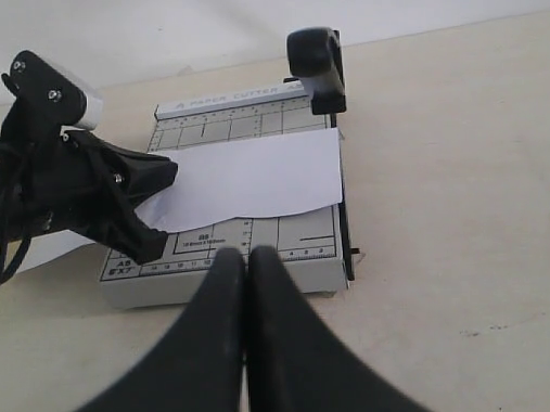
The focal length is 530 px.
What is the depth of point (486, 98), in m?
0.508
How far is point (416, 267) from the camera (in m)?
0.379
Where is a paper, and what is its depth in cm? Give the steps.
Position in the image: (286, 175)
Opposite edges: (158, 193), (340, 167)
Apparent size = sqrt((340 - 158)^2 + (193 - 167)^2) = 184 px
True size: about 15.2 cm
Depth = focal length * true size / apparent size = 530 * 15.2 / 184 = 43.8 cm
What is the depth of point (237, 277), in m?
0.100
